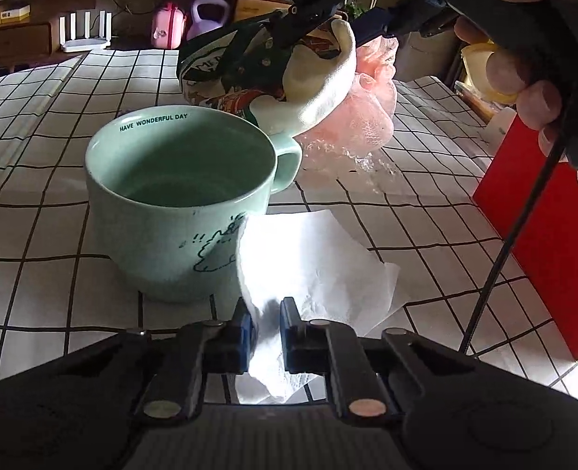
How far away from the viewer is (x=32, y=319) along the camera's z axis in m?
0.140

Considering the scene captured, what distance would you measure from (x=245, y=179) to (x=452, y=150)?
33.2cm

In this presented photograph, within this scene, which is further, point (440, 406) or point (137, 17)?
point (137, 17)

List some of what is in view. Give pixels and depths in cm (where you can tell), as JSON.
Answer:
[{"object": "sock", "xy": [325, 82], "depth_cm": 17.9}, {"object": "red box", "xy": [564, 265], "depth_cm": 22.3}, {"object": "white paper tissue", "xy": [315, 256]}, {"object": "mint-green mug", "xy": [174, 200]}]

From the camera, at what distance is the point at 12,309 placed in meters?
0.139

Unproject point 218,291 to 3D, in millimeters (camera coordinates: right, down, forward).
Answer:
(-36, 29, 177)

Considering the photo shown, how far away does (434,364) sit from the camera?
0.080 metres

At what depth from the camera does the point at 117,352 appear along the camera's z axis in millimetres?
77

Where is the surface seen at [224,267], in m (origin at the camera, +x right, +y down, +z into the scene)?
(-0.029, 0.015, 0.154)

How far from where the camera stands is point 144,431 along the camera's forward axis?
0.173 feet

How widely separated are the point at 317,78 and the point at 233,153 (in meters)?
0.064

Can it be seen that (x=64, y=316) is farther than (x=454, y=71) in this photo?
No

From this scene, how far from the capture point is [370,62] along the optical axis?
0.766 ft

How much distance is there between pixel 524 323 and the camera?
217mm

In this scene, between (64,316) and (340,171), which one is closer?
(64,316)

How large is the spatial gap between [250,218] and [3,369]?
0.463ft

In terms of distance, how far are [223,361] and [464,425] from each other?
61 millimetres

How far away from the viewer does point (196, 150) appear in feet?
0.611
